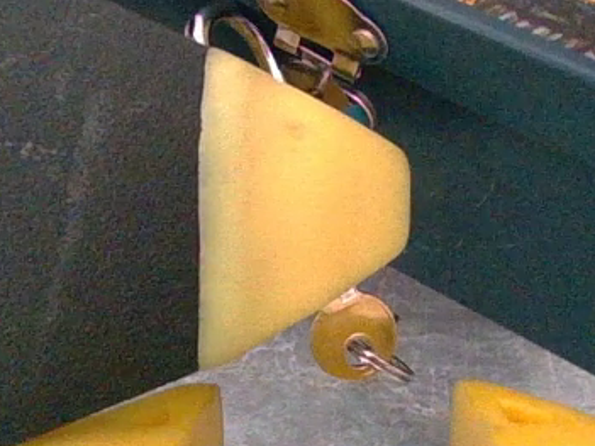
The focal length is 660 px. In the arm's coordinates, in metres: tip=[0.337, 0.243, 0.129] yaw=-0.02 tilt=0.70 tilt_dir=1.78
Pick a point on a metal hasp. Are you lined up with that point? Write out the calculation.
Metal hasp: pixel (329, 41)
Going straight down, the gripper lands at: (403, 360)
Offset right in the picture: about -0.001 m
Offset up in the picture: about 0.056 m
Picture right, in the arm's axes = (cos(yaw), sin(yaw)) = (cos(-0.02), sin(-0.02)) = (1.000, -0.020)
Picture up, in the arm's axes = (-sin(yaw), cos(yaw)) = (0.020, 1.000)
Move = offset right * picture right + offset up * picture up = -0.001 * (1.000, -0.020) + 0.056 * (0.020, 1.000) = (0.000, 0.056) m
New position = tip + move = (0.337, 0.243) + (0.000, 0.056) = (0.337, 0.299) m
Distance to move = sqrt(0.000^2 + 0.056^2) = 0.056 m
Lined up (within 0.02 m)? 0.056 >= 0.02, so no
